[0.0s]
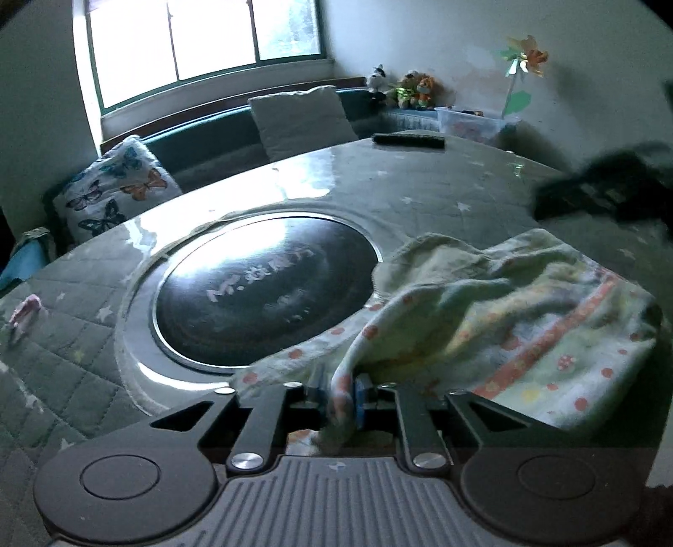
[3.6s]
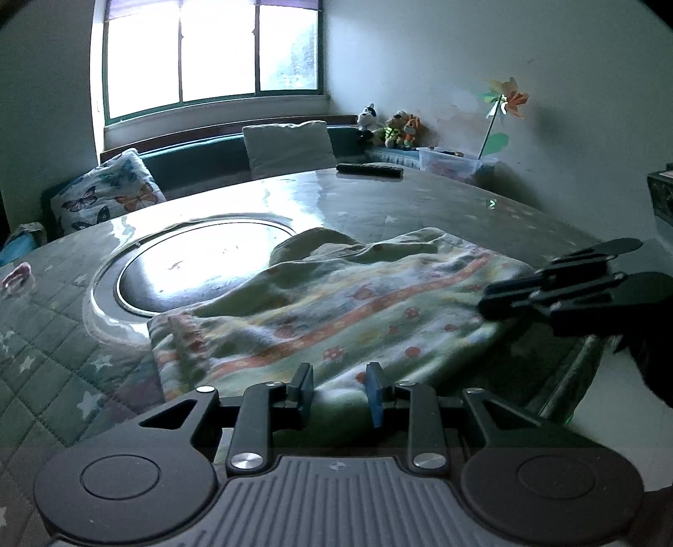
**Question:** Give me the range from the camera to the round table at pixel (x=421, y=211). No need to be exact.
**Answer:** Around 48 cm

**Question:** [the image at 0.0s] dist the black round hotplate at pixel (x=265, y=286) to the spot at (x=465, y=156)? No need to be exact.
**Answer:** Around 49 cm

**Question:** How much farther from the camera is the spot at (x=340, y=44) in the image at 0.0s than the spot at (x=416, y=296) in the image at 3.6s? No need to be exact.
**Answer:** 188 cm

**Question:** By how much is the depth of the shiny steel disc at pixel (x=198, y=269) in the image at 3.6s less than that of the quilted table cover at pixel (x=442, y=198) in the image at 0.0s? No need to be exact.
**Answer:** 6 cm

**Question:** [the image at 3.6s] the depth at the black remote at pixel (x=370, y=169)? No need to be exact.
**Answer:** Around 72 cm

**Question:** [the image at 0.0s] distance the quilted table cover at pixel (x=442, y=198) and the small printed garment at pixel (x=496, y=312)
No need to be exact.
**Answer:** Around 26 cm

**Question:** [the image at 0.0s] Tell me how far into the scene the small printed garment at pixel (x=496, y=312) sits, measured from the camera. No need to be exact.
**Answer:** Around 18 cm

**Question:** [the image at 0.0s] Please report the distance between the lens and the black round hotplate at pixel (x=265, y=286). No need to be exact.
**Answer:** Around 28 cm

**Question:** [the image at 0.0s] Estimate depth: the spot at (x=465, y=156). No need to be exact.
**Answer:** Around 54 cm

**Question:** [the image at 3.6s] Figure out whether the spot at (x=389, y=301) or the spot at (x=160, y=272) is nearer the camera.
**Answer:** The spot at (x=389, y=301)

